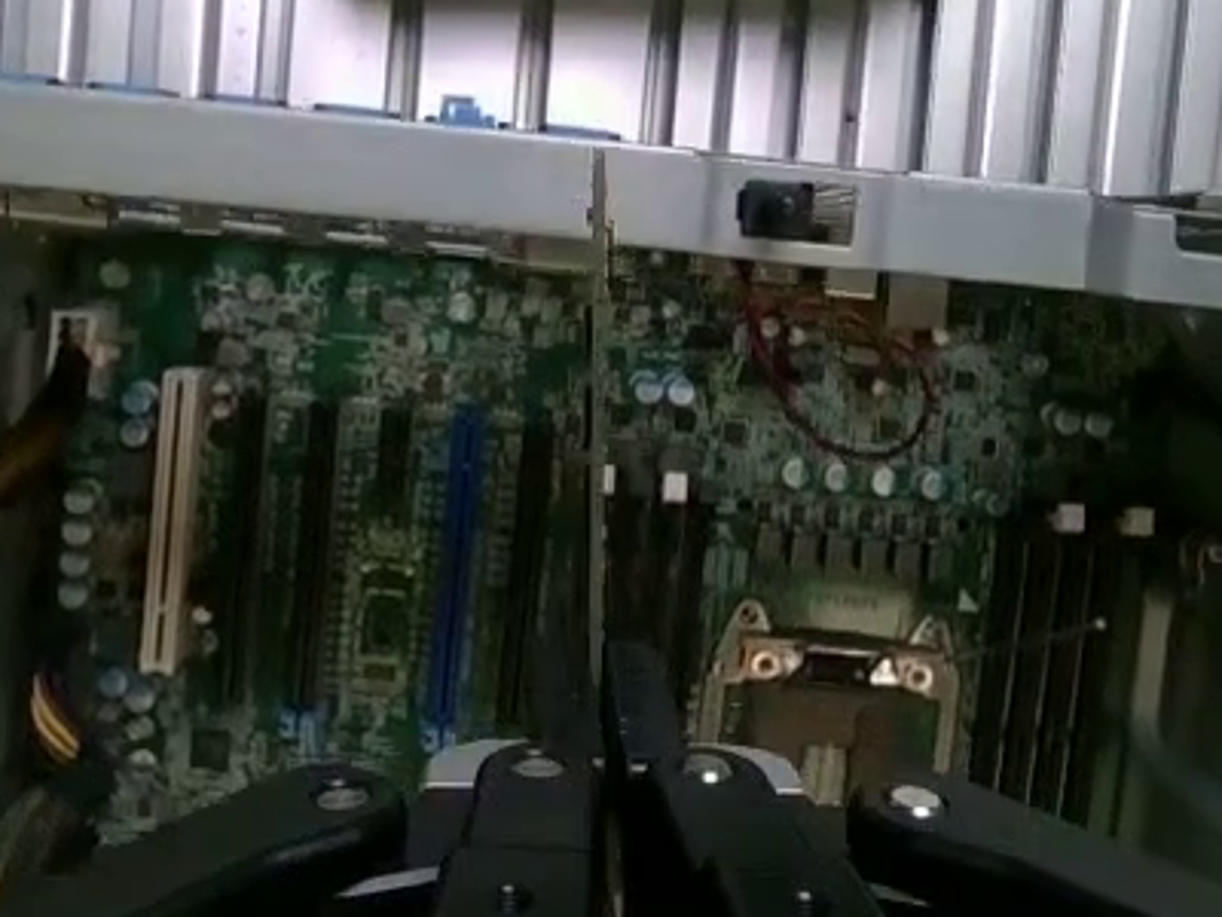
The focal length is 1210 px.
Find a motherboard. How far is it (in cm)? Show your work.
Location: (325, 548)
Edge pixels: (55, 536), (993, 552)
Span in pixels = sqrt((993 - 55)^2 + (552 - 536)^2) = 938 px
Physical span: about 27.7 cm
Distance = focal length * physical span / span in pixels = 1210 * 27.7 / 938 = 35.7 cm
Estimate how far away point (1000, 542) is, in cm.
35.9
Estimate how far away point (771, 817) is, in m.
0.10
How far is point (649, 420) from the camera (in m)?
0.35
